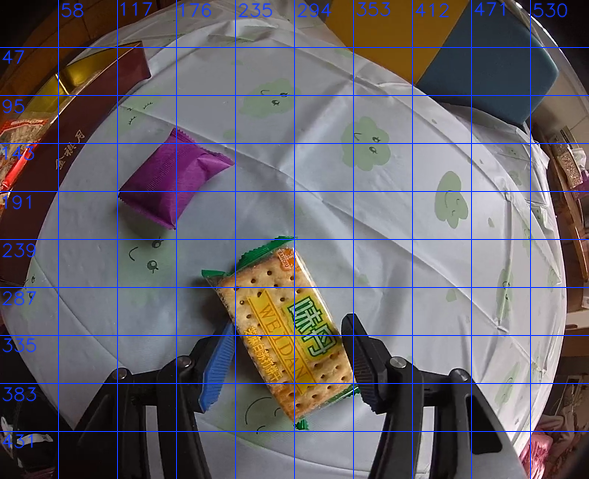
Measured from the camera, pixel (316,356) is 11.0 cm away.
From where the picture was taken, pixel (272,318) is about 11.2 cm away.
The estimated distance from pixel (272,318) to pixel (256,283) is 2.0 cm.
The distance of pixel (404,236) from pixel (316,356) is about 10.7 cm.
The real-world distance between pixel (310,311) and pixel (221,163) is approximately 10.3 cm.
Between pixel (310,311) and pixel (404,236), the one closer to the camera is pixel (310,311).
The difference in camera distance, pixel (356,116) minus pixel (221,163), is 4.2 cm.
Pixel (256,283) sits 11.7 cm from the camera.
